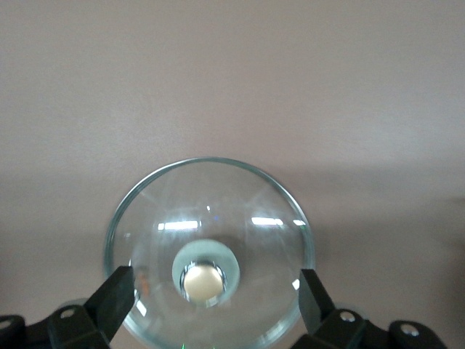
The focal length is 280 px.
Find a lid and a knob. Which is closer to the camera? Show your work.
Lid: pixel (211, 197), depth ≈ 32.6 cm
Knob: pixel (202, 281), depth ≈ 26.9 cm
Depths: 26.9 < 32.6
Closer to the camera: knob
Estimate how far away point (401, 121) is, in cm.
32.5
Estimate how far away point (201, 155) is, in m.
0.323
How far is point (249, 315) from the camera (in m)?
0.335
